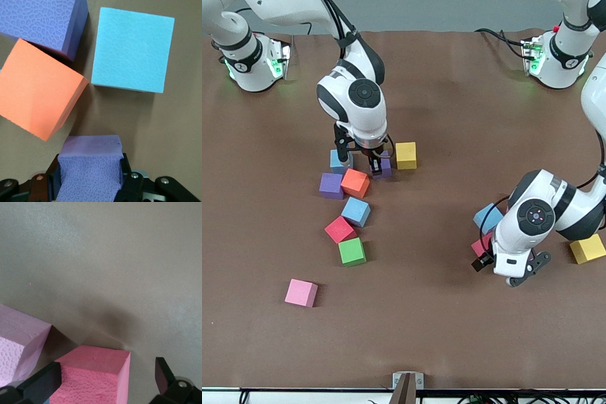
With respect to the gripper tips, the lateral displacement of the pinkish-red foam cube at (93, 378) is 1.0 centimeters left.
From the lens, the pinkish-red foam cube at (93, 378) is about 13.4 centimeters away.
